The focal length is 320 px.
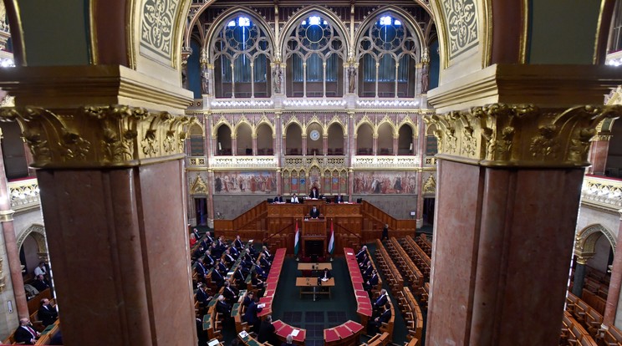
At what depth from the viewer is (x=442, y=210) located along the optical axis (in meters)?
3.42

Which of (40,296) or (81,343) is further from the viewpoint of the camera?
(40,296)

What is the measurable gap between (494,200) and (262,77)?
20.8 metres

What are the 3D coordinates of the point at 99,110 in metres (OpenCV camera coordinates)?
(-1.62, -0.47, 2.41)

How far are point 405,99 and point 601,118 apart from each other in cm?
1910

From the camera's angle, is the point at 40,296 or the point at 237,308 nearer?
the point at 237,308

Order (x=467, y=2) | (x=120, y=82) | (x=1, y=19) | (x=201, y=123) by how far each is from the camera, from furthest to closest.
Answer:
(x=201, y=123) → (x=1, y=19) → (x=467, y=2) → (x=120, y=82)

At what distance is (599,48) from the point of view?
2.47 meters

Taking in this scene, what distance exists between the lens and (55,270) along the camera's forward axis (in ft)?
8.77

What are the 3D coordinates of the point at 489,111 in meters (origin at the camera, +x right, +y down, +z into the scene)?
(1.40, -0.48, 2.48)

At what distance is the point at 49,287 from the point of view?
12.8 m

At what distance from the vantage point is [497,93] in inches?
97.8

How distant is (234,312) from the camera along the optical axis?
9.83 meters

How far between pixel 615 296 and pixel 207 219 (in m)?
20.3

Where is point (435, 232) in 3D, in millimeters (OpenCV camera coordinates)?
(1432, 685, 3617)

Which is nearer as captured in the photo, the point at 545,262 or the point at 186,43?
the point at 545,262

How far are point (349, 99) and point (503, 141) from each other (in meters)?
18.5

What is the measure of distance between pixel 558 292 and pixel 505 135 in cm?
145

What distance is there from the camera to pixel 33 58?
2471 mm

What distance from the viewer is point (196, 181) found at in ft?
69.2

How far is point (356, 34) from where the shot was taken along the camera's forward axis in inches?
786

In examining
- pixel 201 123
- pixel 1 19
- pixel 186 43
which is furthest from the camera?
pixel 201 123

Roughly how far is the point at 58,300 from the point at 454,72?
168 inches
